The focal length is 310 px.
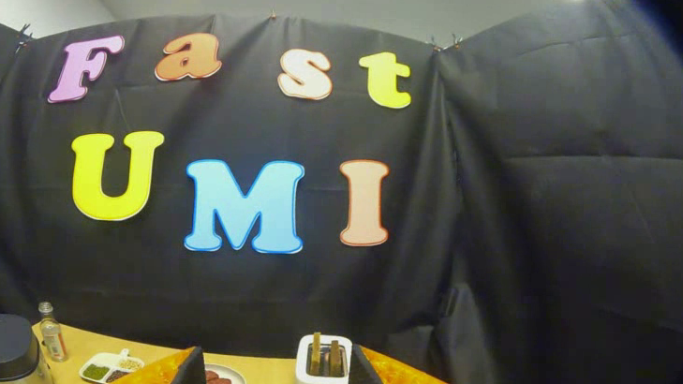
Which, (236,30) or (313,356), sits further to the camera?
(236,30)

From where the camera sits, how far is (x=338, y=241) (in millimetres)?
940

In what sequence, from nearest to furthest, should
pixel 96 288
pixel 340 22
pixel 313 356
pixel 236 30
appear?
1. pixel 313 356
2. pixel 96 288
3. pixel 236 30
4. pixel 340 22

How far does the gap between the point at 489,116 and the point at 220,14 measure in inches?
43.05

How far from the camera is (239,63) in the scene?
91.6 centimetres

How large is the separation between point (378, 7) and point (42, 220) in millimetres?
1777

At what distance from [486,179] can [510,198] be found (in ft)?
0.43

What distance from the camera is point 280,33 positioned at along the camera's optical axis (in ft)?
3.27

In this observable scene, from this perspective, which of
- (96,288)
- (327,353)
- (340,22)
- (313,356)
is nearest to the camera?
(313,356)

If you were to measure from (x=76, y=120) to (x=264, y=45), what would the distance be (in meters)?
0.74

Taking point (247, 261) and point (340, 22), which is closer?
point (247, 261)

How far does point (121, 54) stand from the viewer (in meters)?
0.78

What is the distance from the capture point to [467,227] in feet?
3.34

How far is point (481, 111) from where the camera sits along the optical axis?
1.04 meters

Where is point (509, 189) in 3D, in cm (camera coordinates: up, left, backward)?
(2.6, -55.2, -87.5)

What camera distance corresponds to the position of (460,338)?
82.9cm

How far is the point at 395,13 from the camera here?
1.28 meters

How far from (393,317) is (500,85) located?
1.04 meters

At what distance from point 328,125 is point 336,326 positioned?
0.75 meters

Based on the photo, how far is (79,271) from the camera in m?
0.65

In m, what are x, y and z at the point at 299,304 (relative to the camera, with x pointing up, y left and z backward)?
(-0.396, 0.122, -0.868)

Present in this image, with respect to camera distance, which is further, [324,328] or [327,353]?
[324,328]

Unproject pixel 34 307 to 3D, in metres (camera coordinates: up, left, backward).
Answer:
(-0.431, 1.057, -0.551)
